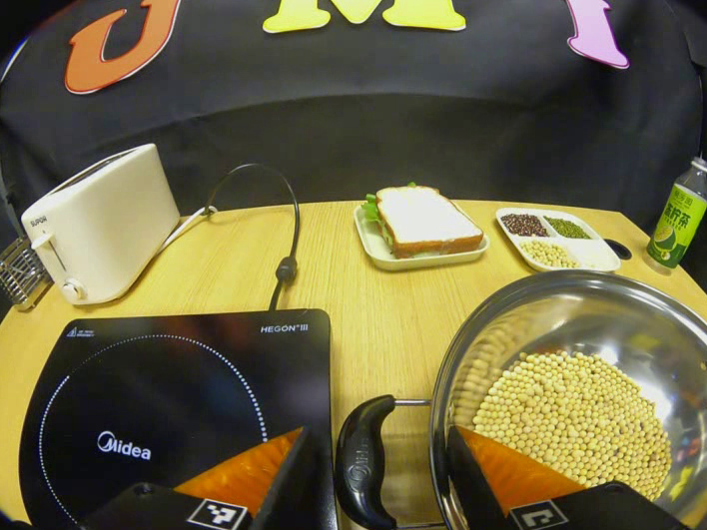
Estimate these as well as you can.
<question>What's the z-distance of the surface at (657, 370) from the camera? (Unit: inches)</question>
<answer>The range from the camera to the surface at (657, 370) is 6.3 in.</answer>
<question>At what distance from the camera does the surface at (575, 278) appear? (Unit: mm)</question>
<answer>The surface at (575, 278) is at a depth of 191 mm.</answer>
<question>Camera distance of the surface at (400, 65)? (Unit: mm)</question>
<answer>The surface at (400, 65) sits 437 mm from the camera.</answer>
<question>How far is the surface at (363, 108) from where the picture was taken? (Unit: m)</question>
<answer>The depth of the surface at (363, 108) is 0.486 m.</answer>
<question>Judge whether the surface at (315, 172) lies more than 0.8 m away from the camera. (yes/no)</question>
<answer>No</answer>
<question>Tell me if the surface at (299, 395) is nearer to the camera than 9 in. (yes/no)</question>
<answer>Yes</answer>
